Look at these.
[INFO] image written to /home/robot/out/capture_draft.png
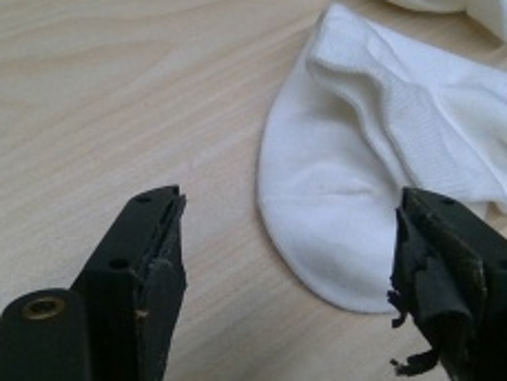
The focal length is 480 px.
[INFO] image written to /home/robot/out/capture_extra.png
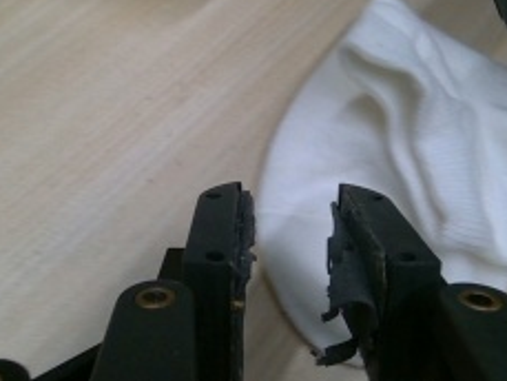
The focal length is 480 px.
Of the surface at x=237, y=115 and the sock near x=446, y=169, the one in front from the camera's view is the sock near x=446, y=169.
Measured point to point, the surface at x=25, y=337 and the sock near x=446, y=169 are 10.7 cm apart.
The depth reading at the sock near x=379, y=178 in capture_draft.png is 16.3 cm.
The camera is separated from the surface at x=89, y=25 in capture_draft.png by 18.0 cm.
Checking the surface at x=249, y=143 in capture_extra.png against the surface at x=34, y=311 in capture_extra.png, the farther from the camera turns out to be the surface at x=249, y=143 in capture_extra.png.
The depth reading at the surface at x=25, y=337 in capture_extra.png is 11.1 cm.
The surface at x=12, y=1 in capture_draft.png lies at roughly 18.0 cm from the camera.
